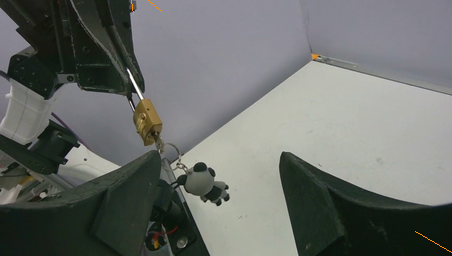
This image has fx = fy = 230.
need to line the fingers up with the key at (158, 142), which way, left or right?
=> left
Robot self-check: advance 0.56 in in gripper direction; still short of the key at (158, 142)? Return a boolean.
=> true
